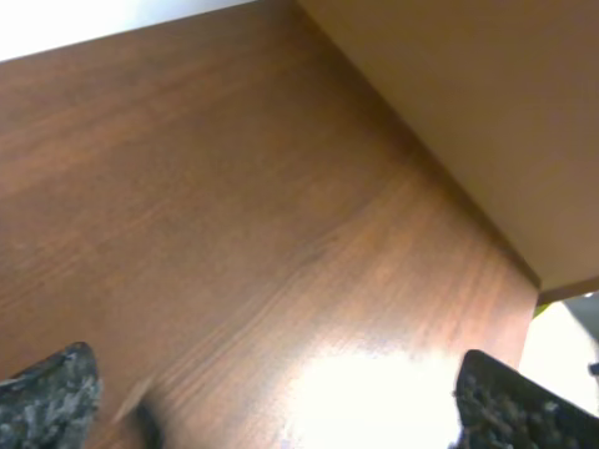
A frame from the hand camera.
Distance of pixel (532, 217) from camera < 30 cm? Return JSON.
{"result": false}
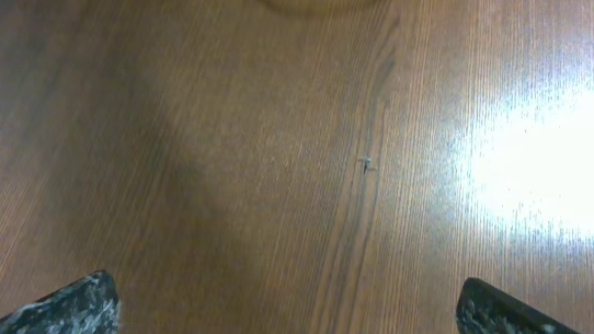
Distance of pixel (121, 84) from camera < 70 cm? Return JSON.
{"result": true}
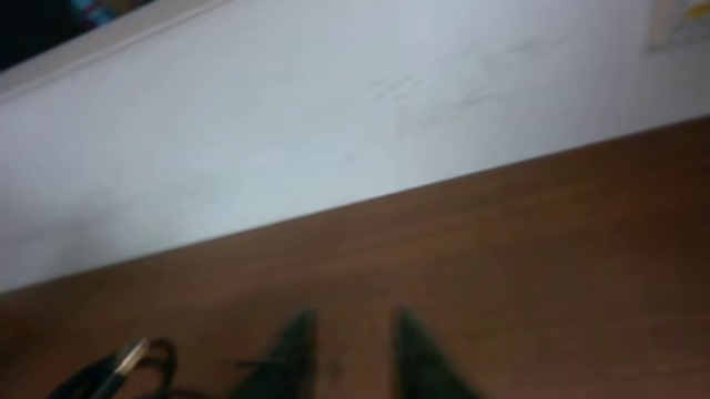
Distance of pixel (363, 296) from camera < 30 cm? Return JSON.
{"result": false}
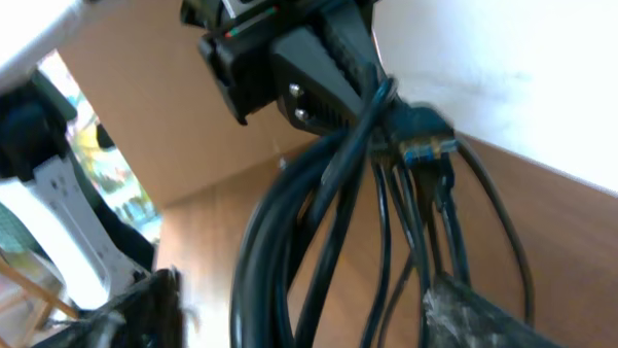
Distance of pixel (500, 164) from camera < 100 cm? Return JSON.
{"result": true}
